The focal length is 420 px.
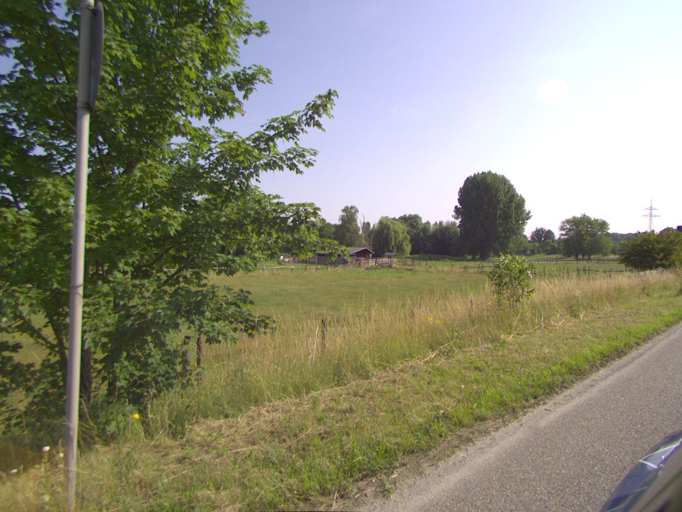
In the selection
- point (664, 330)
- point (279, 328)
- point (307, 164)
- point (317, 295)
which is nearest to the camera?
point (307, 164)

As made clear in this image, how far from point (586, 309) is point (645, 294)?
7.21m

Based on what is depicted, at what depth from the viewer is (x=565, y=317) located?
10.8 metres

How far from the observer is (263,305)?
26.0 meters

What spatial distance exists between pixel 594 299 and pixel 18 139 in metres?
14.7

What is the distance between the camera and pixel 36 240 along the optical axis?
341cm

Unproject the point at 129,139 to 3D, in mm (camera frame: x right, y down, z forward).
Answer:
(-2721, -1439, 5251)

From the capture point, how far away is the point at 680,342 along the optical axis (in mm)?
7828

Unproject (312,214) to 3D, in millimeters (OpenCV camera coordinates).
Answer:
(-266, -359, 3816)

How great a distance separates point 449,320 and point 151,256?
5.44 meters

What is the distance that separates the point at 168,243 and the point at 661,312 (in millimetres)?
11635

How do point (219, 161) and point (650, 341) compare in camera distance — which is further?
point (650, 341)

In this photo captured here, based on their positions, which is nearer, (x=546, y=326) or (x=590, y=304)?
(x=546, y=326)

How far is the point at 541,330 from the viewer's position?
9.34m

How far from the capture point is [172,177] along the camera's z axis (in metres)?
4.40

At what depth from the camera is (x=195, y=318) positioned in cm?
2078

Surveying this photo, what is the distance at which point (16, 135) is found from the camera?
4.18 m

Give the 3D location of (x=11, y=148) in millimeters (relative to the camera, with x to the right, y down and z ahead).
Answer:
(-4179, -1309, 5076)

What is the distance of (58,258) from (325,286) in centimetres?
3560

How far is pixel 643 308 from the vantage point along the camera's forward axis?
12.4 m

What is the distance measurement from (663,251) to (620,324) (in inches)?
1075

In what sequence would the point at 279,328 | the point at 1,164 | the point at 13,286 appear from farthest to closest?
the point at 279,328 → the point at 1,164 → the point at 13,286

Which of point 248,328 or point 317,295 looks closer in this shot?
point 248,328
